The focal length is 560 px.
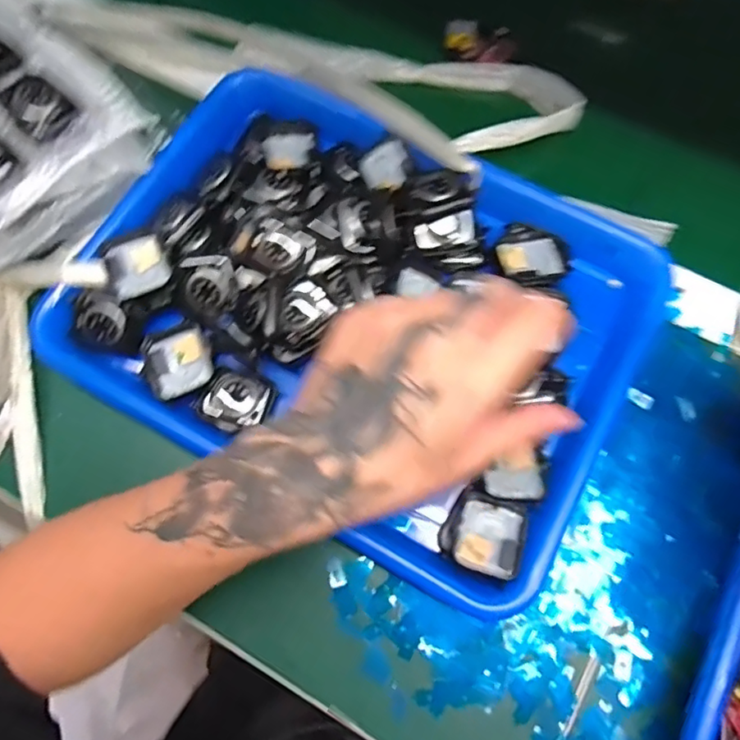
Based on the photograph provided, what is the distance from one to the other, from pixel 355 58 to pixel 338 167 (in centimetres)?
11.7

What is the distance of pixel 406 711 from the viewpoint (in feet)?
0.982

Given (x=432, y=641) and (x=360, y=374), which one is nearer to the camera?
(x=360, y=374)

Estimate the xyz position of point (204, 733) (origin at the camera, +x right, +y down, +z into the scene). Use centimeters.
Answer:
(-13.7, 30.1, 46.8)

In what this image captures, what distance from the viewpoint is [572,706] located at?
299 millimetres

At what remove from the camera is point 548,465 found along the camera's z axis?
0.316m

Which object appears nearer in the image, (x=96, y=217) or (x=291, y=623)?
(x=291, y=623)

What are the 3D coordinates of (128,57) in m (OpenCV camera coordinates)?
(-0.180, -0.233, 0.419)

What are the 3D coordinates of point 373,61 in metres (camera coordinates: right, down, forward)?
(0.003, -0.238, 0.435)

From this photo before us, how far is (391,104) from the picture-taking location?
434 millimetres

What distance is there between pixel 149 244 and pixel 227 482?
0.610 feet

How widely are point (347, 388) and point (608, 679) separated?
8.65 inches

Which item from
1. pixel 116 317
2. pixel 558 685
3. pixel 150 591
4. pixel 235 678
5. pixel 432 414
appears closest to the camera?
pixel 432 414

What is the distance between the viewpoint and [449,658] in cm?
30.5

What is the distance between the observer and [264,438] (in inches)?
9.57

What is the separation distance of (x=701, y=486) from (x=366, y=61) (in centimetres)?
38.0

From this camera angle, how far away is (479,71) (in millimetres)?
427

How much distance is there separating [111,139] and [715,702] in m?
0.447

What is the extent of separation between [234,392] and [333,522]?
129mm

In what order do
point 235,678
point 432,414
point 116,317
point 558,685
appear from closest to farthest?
point 432,414
point 558,685
point 116,317
point 235,678

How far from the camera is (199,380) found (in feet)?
1.097

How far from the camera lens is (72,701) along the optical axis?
0.745m

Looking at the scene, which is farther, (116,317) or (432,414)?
(116,317)
